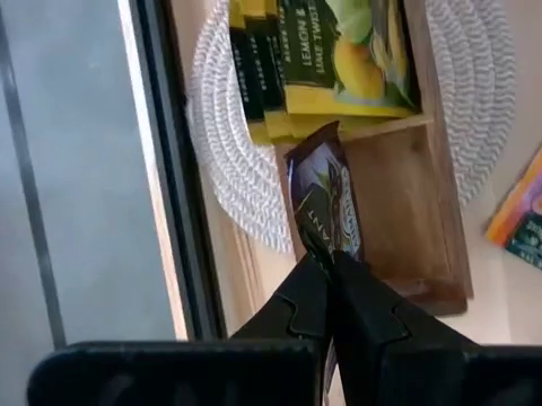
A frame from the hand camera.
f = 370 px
Q1. From the camera's point of view, which is nearer: the white woven mat @ (232,169) or the point at (117,47)? Return JSON.
A1. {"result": "white woven mat @ (232,169)"}

Q2. What's the depth of the point at (278,300) in this frame in inches? Return JSON.
A2. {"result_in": 2.8}

Q3. Does the point at (158,106) lie farther from the camera than the point at (242,70)? Return JSON.
A3. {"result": true}

Q4. Which one is farther, camera-wise: the point at (133,334) or the point at (364,328)? Return JSON.
A4. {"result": "point at (133,334)"}

Q5. Estimate the camera's range to the point at (241,23). Report lengths in inches. Return JSON.
A5. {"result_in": 6.4}

